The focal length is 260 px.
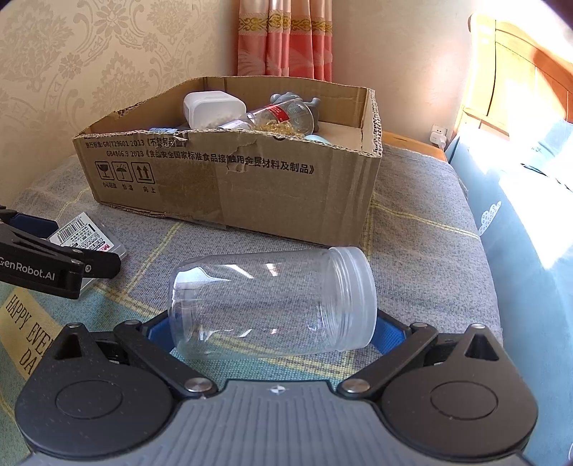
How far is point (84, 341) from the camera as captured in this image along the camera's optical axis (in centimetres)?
6.6

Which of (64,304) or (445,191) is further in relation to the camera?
(445,191)

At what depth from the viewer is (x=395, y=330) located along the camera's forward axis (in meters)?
0.094

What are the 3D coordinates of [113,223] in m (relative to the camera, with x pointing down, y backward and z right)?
(-0.020, -0.206, -0.145)

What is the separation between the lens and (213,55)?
61.1 centimetres

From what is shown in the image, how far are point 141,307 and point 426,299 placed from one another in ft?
0.617

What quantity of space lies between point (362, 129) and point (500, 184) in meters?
0.600

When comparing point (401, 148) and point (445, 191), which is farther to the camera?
point (401, 148)

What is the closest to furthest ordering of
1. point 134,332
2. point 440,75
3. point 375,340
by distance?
1. point 134,332
2. point 375,340
3. point 440,75

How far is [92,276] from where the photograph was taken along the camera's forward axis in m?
0.139

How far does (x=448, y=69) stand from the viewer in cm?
87.7

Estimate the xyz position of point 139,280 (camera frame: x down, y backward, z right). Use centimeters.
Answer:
(2.4, -16.7, -9.5)

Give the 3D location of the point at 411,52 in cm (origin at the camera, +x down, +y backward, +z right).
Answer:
(-91.8, -89.5, 64.1)

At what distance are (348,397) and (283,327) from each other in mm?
53

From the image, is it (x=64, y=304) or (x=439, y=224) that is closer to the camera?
(x=64, y=304)

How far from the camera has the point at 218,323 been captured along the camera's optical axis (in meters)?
0.103

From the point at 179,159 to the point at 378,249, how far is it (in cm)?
15.5

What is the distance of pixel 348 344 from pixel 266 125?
188 millimetres

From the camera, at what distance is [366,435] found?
4.0 centimetres

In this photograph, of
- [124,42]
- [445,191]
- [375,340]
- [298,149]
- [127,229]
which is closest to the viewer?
[375,340]

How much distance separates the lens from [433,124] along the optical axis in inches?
43.57

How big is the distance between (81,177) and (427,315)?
0.382 meters

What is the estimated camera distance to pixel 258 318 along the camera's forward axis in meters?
0.104
